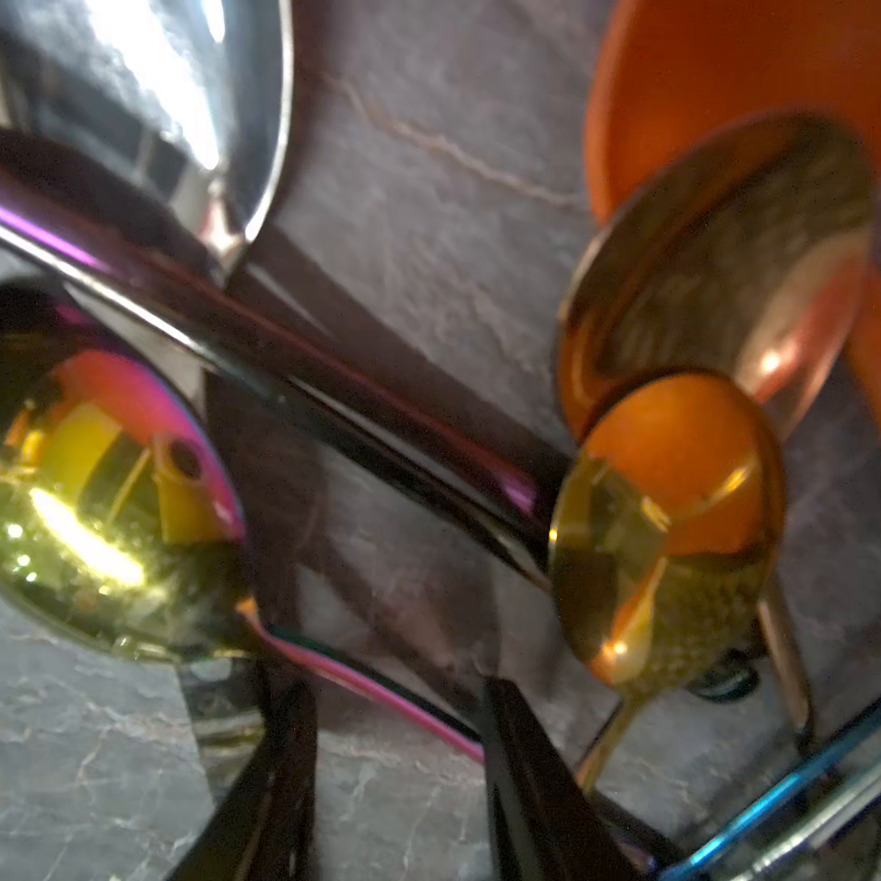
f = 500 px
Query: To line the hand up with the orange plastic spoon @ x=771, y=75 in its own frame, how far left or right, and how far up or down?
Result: right by 44 millimetres / up by 97 millimetres
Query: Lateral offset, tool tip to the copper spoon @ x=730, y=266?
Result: right by 41 millimetres
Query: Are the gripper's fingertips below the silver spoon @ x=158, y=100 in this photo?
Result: yes
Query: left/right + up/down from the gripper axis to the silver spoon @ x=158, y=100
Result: left by 29 millimetres / up by 94 millimetres
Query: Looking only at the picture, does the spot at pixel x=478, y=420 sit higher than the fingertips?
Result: yes
